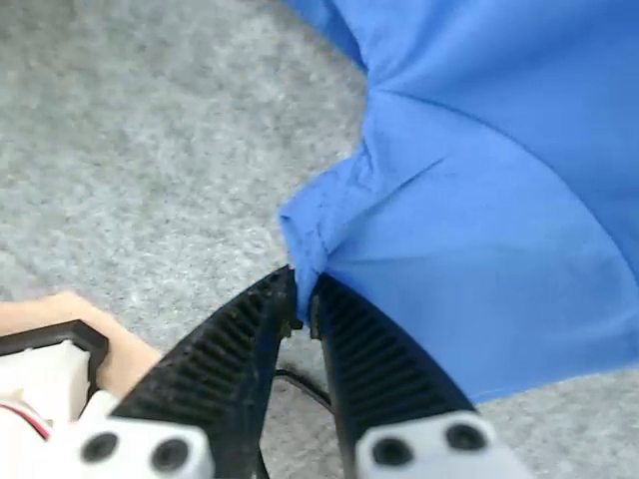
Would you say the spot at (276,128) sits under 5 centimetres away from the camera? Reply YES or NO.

NO

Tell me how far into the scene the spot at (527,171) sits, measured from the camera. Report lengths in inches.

5.4 inches

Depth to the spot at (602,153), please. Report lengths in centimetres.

13.3 centimetres

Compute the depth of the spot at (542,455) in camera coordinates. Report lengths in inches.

7.5 inches

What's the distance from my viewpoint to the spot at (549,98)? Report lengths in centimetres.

12.7 centimetres

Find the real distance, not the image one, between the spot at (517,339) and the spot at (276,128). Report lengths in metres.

0.112 metres

